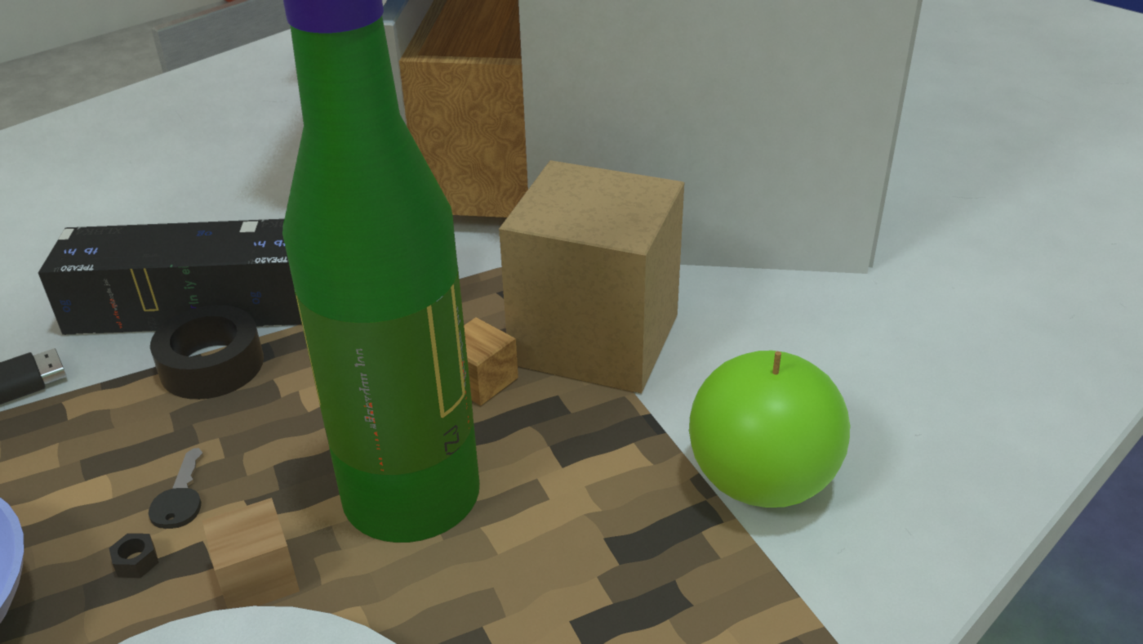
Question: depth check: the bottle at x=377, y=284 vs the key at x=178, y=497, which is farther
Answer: the key

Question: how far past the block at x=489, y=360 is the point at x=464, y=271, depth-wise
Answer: roughly 9.9 cm

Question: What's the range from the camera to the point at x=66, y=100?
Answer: roughly 290.8 cm

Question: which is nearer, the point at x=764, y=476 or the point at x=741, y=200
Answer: the point at x=764, y=476

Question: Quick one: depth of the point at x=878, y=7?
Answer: roughly 49.8 cm

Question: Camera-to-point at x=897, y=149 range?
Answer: roughly 69.7 cm

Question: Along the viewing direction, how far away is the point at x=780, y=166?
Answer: roughly 55.3 cm

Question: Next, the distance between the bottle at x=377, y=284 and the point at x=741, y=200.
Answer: roughly 26.3 cm

